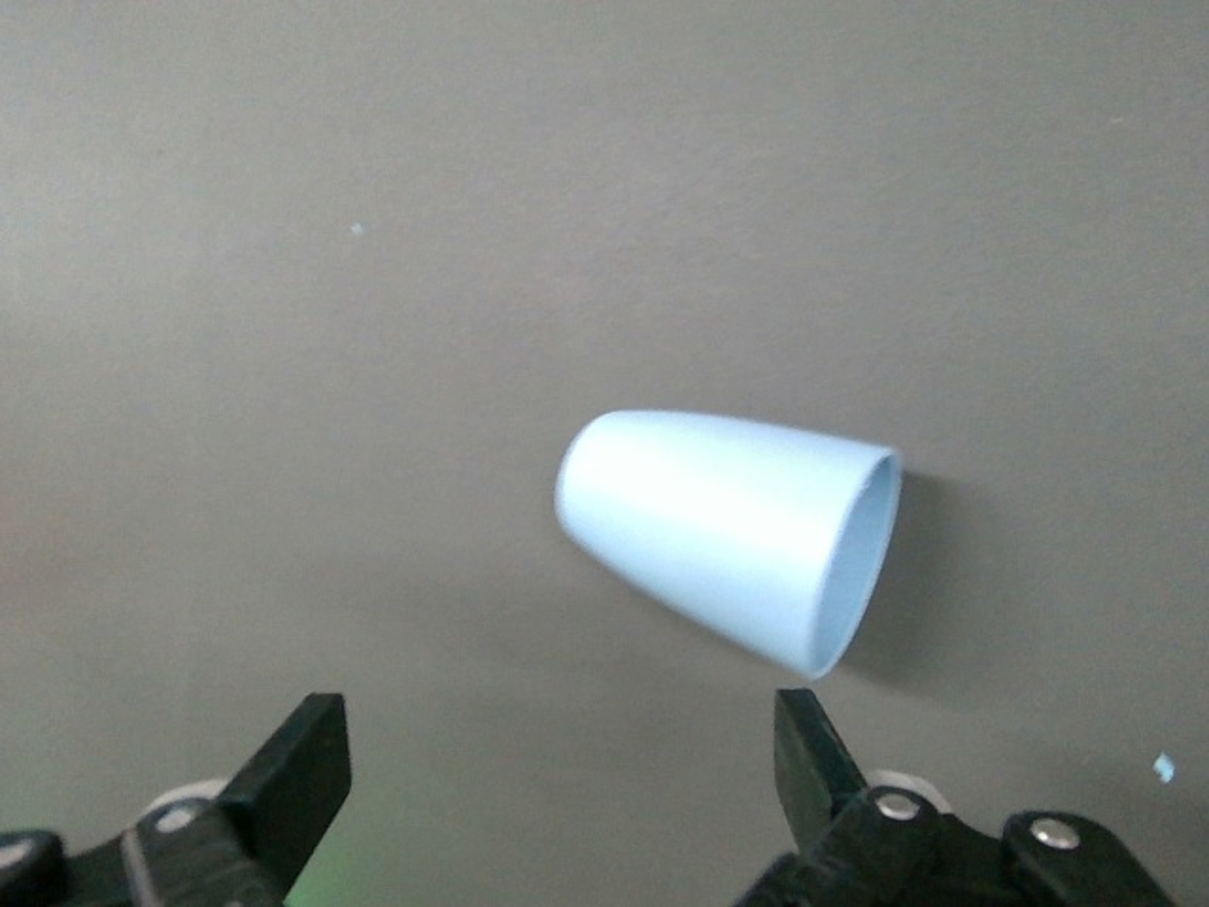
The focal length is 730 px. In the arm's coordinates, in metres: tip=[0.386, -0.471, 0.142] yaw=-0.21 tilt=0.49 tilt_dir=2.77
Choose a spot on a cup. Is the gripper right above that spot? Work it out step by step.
Cup: pixel (730, 535)
Spot straight below the gripper: (754, 610)
Offset right in the picture ~ 0.013 m (as if seen from straight overhead; perspective puts the point's pixel left of the landing spot)
Offset up in the picture ~ 0.038 m
Picture right, in the arm's axes = (cos(yaw), sin(yaw)) = (cos(-0.21), sin(-0.21)) = (0.978, -0.208)
Picture up, in the arm's axes = (-sin(yaw), cos(yaw)) = (0.208, 0.978)
Move = offset right * picture right + offset up * picture up = 0.013 * (0.978, -0.208) + 0.038 * (0.208, 0.978) = (0.021, 0.034) m
New position = tip + move = (0.386, -0.471) + (0.021, 0.034) = (0.407, -0.437) m
Distance to move = sqrt(0.021**2 + 0.034**2) = 0.040 m
Lined up (within 0.02 m)? 0.040 >= 0.02, so no
